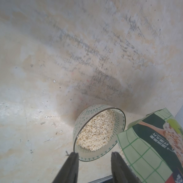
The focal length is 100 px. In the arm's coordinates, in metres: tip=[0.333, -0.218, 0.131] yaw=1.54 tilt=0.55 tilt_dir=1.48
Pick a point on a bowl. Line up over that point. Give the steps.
Bowl: pixel (84, 113)
Where the gripper would land: (57, 98)
Gap right in the image ≈ 0.036 m
Gap up in the image ≈ -0.025 m
Image right, in the arm's axes = (cos(yaw), sin(yaw)) = (cos(1.54), sin(1.54)) = (0.031, 1.000)
Image up, in the arm's axes = (-sin(yaw), cos(yaw)) = (-1.000, 0.031)
Move = gap right × image right + gap up × image up = 0.036 × (0.031, 1.000) + (-0.025) × (-1.000, 0.031) = (0.026, 0.035) m
Target = tip + move = (0.333, -0.218) + (0.026, 0.035) = (0.359, -0.183) m
Length of the move = √(0.026² + 0.035²) = 0.044 m
Lined up before the move (within 0.02 m)? 0.044 ≥ 0.02, so no
